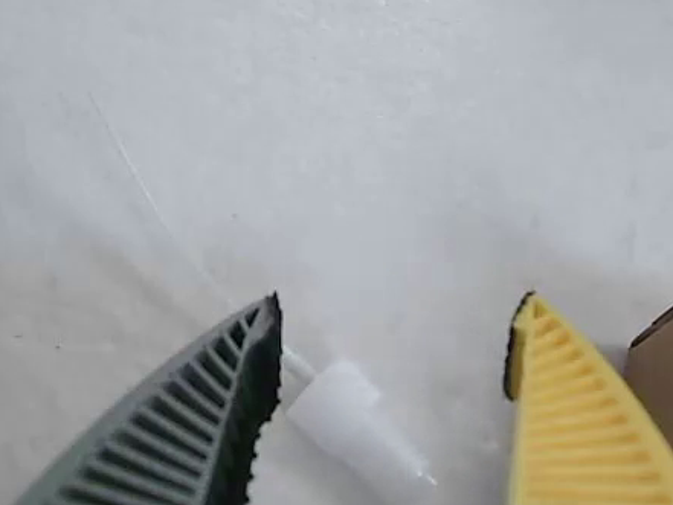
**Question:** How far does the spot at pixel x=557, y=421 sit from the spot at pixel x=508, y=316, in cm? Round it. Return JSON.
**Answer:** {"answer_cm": 13}

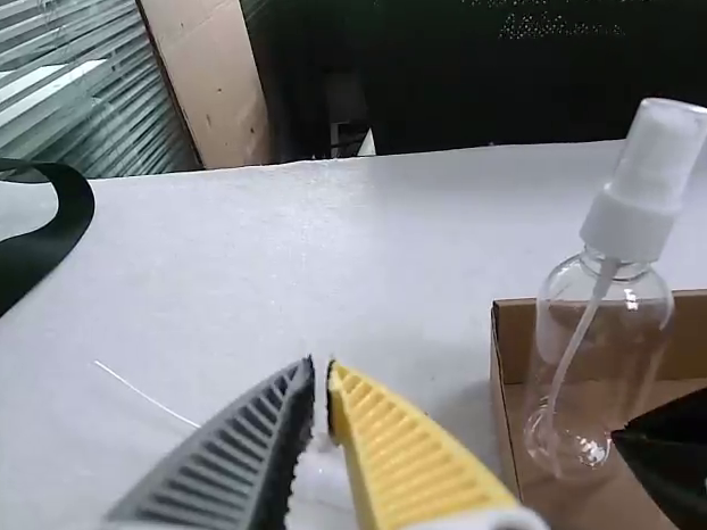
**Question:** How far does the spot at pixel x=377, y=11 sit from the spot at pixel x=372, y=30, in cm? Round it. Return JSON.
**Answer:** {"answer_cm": 2}

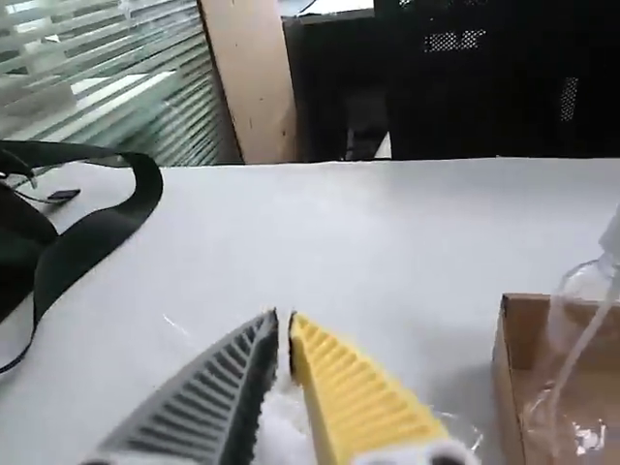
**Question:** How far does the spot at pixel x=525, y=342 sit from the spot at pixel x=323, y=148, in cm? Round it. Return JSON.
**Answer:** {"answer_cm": 158}

